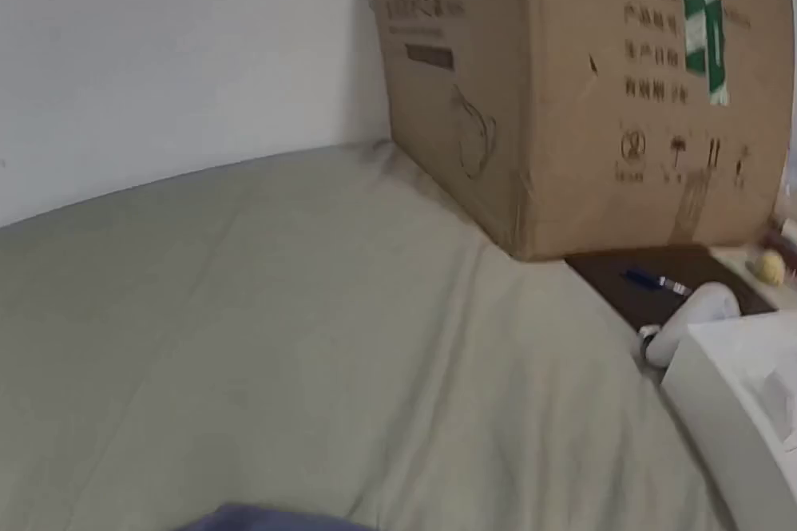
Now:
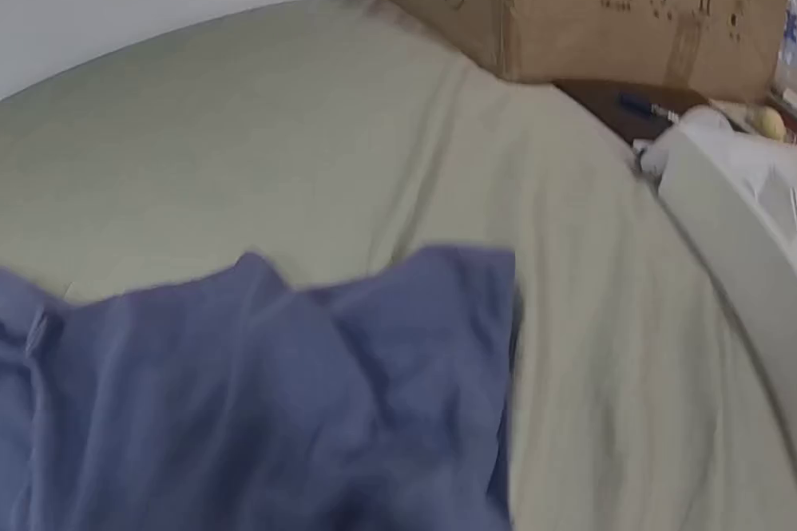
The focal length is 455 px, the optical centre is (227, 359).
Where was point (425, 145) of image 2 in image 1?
[440, 349]
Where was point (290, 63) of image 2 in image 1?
[310, 232]
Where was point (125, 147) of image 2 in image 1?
[147, 314]
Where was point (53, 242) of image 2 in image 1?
[72, 415]
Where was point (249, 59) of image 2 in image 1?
[270, 221]
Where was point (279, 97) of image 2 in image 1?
[300, 276]
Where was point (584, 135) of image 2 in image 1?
[592, 324]
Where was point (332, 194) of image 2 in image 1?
[350, 405]
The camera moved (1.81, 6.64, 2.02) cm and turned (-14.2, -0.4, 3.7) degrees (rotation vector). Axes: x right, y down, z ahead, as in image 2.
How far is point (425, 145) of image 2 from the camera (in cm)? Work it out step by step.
Same point in image 1: (440, 349)
Lens distortion: too large to triangulate
Estimated depth ≈ 32.4 cm
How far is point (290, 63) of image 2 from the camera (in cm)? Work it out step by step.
Same point in image 1: (310, 232)
Lens distortion: too large to triangulate
Estimated depth ≈ 50.8 cm
